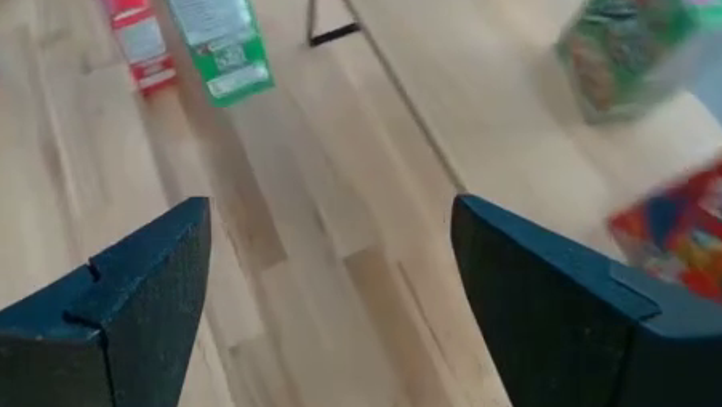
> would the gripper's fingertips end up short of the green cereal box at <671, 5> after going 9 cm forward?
Yep.
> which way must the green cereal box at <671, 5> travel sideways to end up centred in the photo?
Left.
